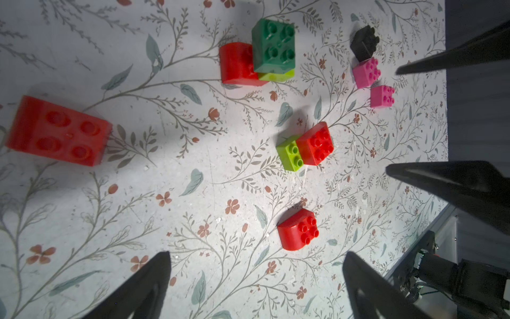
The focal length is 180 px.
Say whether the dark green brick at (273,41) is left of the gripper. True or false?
false
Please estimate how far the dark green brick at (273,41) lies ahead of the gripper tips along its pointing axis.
Close to 10.6 centimeters.
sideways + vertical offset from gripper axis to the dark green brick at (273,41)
Shift 1.6 centimeters to the right and 10.2 centimeters up.
